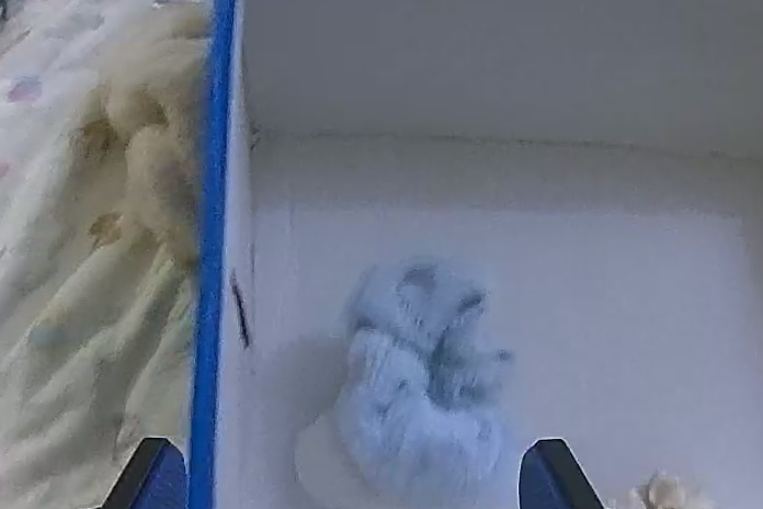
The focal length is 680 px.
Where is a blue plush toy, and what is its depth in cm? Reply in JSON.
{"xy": [411, 443], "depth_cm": 21.8}
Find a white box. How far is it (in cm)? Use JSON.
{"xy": [612, 97], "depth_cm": 29.6}
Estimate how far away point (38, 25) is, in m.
0.402
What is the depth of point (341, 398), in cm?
23.3
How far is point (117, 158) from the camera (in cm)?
36.0
